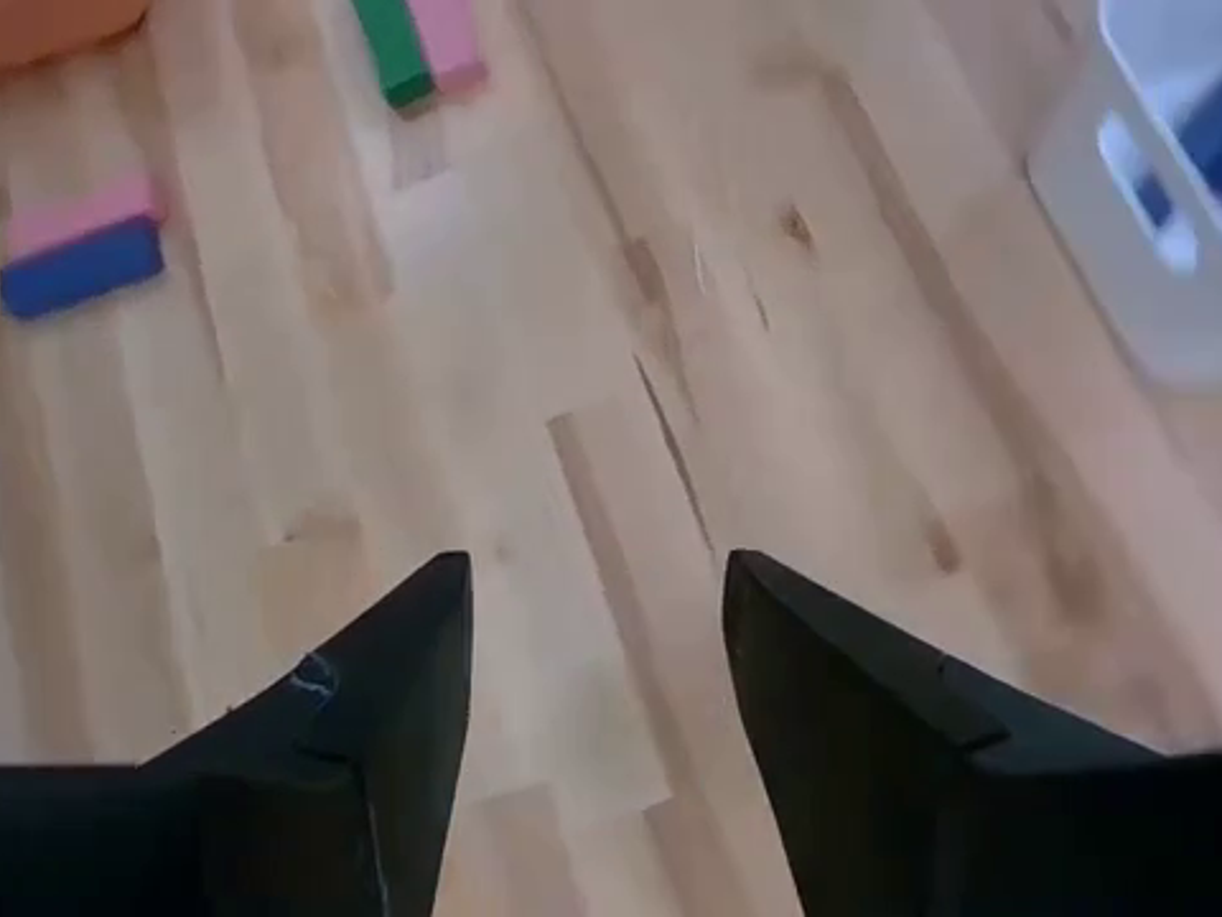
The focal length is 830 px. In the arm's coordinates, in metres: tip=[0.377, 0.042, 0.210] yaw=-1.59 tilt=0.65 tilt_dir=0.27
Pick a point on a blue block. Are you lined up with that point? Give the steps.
Blue block: pixel (98, 266)
Going straight down, the gripper lands at: (687, 647)
Offset right in the picture ≈ -0.262 m
Offset up in the picture ≈ 0.172 m
Picture right, in the arm's axes = (cos(yaw), sin(yaw)) = (cos(-1.59), sin(-1.59)) = (-0.019, -1.000)
Picture up, in the arm's axes = (-sin(yaw), cos(yaw)) = (1.000, -0.019)
Move = offset right × picture right + offset up × picture up = -0.262 × (-0.019, -1.000) + 0.172 × (1.000, -0.019) = (0.177, 0.259) m
Goal = tip + move = (0.377, 0.042) + (0.177, 0.259) = (0.554, 0.301) m
Length of the move = √(0.177² + 0.259²) = 0.314 m
Lined up (within 0.02 m)? 0.314 ≥ 0.02, so no
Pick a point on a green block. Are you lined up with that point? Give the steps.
Green block: pixel (403, 67)
Going straight down, the gripper lands at: (687, 647)
Offset right in the picture ≈ -0.118 m
Offset up in the picture ≈ 0.261 m
Picture right, in the arm's axes = (cos(yaw), sin(yaw)) = (cos(-1.59), sin(-1.59)) = (-0.019, -1.000)
Picture up, in the arm's axes = (-sin(yaw), cos(yaw)) = (1.000, -0.019)
Move = offset right × picture right + offset up × picture up = -0.118 × (-0.019, -1.000) + 0.261 × (1.000, -0.019) = (0.263, 0.113) m
Goal = tip + move = (0.377, 0.042) + (0.263, 0.113) = (0.640, 0.155) m
Length of the move = √(0.263² + 0.113²) = 0.286 m
Lined up (within 0.02 m)? 0.286 ≥ 0.02, so no
